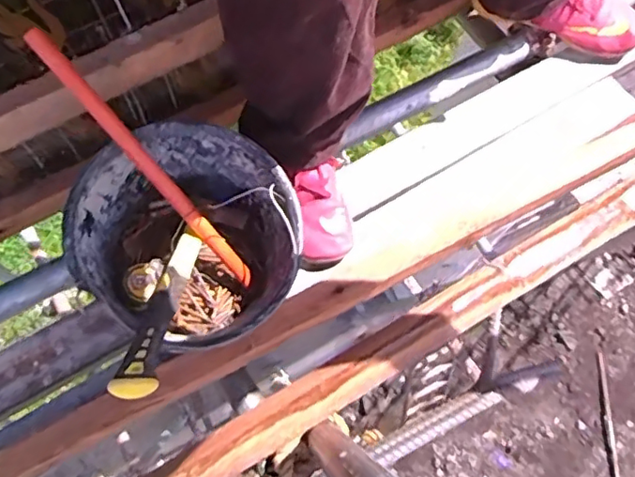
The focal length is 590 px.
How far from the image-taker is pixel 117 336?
2.749 ft

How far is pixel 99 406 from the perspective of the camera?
72.2 centimetres

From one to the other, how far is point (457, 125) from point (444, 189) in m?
0.128

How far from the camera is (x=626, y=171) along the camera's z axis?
2.949 feet

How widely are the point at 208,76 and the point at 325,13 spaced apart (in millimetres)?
477

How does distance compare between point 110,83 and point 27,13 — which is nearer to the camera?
point 27,13

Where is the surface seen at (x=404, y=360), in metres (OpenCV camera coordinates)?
(0.119, 0.166, 0.802)

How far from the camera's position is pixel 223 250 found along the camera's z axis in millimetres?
760

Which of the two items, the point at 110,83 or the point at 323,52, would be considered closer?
the point at 323,52

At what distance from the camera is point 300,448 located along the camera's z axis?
783 millimetres

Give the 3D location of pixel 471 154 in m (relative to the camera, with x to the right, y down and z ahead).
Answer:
(0.241, -0.132, 0.921)

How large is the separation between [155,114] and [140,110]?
0.085 ft

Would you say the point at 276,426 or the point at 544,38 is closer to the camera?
the point at 276,426

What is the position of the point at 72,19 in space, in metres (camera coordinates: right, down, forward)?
(-0.296, -0.265, 0.710)

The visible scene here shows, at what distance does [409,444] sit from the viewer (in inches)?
30.86

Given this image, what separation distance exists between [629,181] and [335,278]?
48.0 centimetres

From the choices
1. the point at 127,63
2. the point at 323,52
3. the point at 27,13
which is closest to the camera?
the point at 323,52

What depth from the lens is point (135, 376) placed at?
0.555 m

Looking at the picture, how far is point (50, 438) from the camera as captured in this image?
70.9 cm

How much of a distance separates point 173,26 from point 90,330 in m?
0.433

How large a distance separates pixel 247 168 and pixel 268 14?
0.257m

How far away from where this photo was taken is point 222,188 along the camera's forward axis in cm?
79.3

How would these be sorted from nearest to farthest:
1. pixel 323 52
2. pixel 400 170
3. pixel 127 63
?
pixel 323 52 < pixel 127 63 < pixel 400 170
